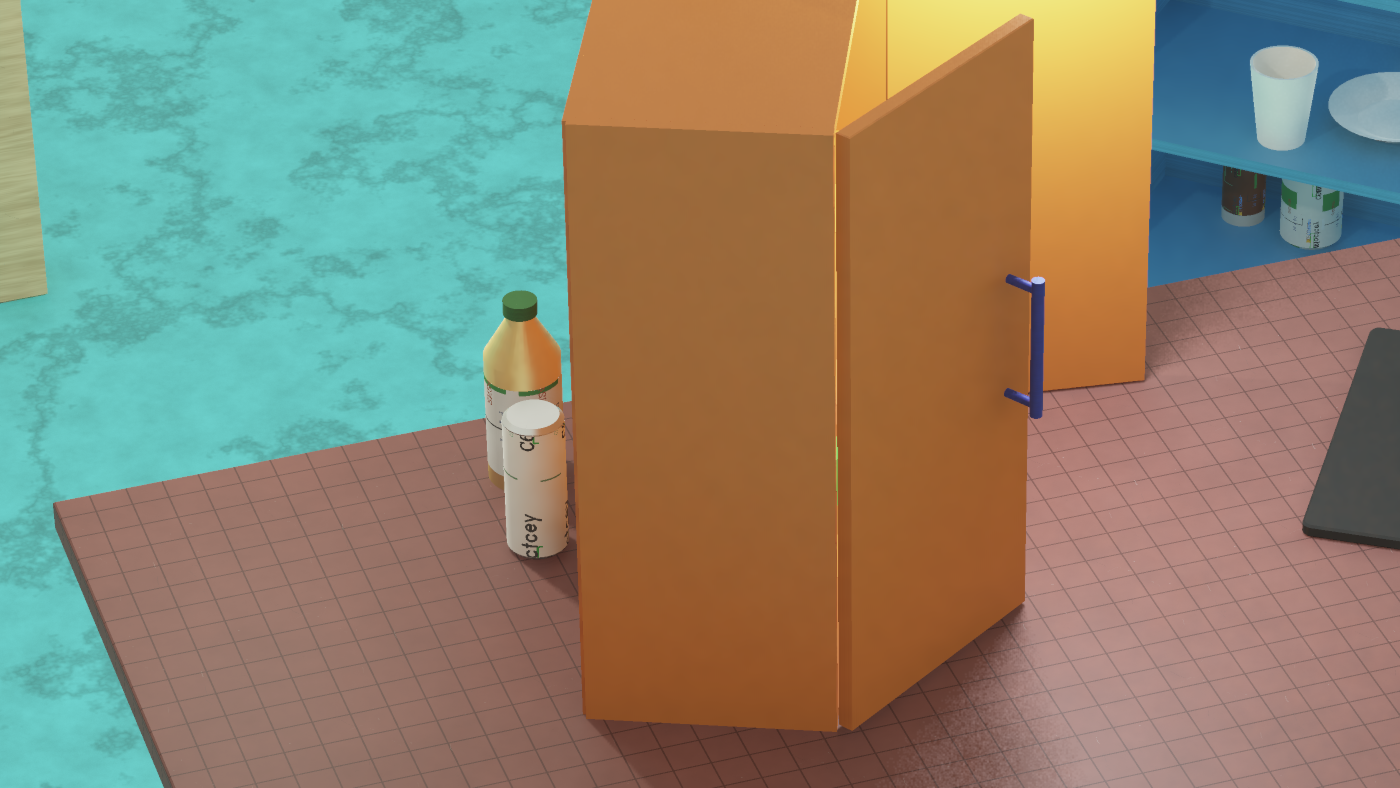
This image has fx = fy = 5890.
Operator: Tell me the distance between the point at (834, 3) and the can at (535, 479).
Robot: 0.55 m.
Operator: Tell me the distance between the point at (669, 112) and the point at (457, 38).
Robot: 2.80 m.
Operator: Tell me the distance between the point at (779, 610) and the point at (3, 325).
Robot: 2.22 m.
Operator: Tell me the distance between the point at (954, 185) and the point at (192, 165).
Robot: 2.57 m.
Operator: Figure out whether the can at (535, 479) or the point at (192, 165) is nearer the camera.
Robot: The can at (535, 479).
